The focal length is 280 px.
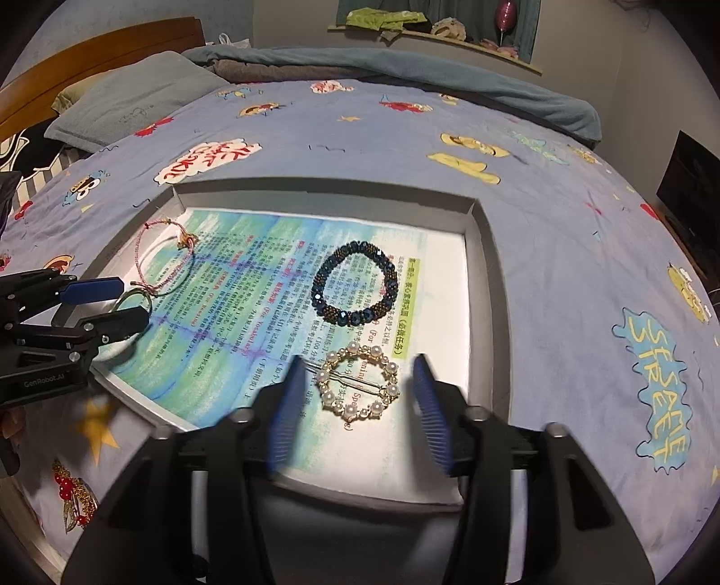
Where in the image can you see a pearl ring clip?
(327, 396)

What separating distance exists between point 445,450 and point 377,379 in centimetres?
7.0

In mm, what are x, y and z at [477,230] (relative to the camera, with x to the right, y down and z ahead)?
(84, -45, 177)

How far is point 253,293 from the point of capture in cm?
17.2

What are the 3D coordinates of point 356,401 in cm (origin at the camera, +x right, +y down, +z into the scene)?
(0.0, 5.1, 12.6)

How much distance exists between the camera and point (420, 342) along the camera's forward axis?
0.147 m

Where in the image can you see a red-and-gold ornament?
[72, 494]

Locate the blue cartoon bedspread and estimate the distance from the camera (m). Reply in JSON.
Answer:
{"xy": [561, 225], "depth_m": 0.245}

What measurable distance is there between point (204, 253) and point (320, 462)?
18.0 centimetres

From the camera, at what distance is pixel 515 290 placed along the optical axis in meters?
0.177

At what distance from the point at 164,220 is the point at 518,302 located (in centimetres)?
32.4

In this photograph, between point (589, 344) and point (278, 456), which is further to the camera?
point (589, 344)

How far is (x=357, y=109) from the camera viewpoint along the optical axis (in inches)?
20.06

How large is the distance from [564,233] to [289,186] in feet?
0.935

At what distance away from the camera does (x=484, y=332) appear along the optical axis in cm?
13.2

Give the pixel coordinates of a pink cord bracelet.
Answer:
[139,251]

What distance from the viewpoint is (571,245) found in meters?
0.221

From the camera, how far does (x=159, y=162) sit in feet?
1.106

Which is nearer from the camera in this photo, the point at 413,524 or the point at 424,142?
the point at 413,524

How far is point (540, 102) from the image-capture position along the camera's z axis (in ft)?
2.180

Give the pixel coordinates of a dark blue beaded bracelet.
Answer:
(392, 288)

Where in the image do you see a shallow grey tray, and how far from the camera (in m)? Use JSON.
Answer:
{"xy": [488, 278], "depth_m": 0.146}

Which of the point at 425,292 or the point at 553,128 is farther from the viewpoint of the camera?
the point at 553,128
